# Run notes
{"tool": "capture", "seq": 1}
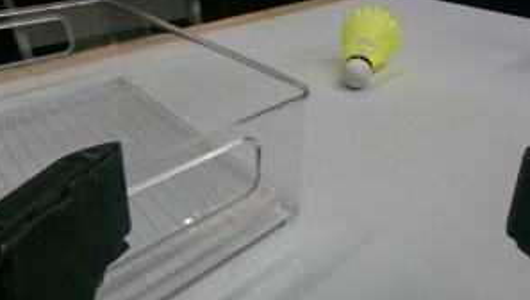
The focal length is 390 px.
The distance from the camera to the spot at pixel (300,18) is 539 mm.
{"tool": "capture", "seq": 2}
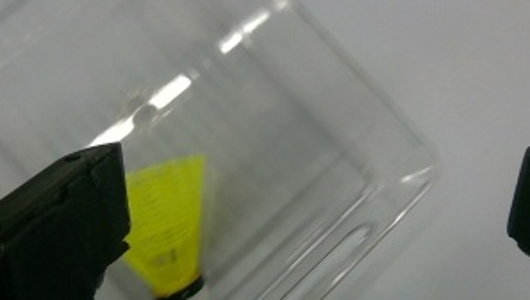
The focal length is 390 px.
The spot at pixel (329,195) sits 220 mm from the camera.
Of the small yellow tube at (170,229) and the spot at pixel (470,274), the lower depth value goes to the small yellow tube at (170,229).
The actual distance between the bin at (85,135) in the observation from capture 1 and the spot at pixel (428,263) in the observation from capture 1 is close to 246 mm.
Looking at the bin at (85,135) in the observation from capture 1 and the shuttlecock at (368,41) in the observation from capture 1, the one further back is the shuttlecock.
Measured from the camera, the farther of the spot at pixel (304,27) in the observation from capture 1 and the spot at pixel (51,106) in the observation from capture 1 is the spot at pixel (304,27) in the observation from capture 1.
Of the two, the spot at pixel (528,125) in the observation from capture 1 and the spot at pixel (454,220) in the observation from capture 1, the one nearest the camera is the spot at pixel (454,220) in the observation from capture 1.
